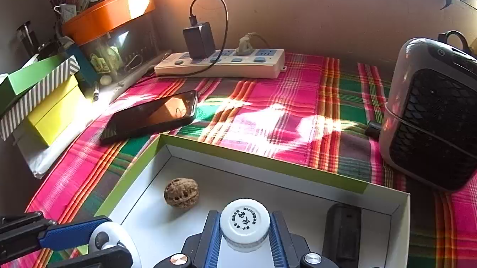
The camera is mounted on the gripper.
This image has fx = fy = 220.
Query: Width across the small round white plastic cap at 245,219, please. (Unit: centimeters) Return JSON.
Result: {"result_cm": 2.5}
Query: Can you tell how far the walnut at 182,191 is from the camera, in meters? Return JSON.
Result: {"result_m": 0.178}
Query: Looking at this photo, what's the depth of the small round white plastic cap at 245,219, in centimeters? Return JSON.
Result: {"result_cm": 11.2}
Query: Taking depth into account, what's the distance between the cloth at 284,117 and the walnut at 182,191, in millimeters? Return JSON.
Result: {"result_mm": 152}
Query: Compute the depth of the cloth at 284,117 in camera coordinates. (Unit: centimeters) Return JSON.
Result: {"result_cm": 25.9}
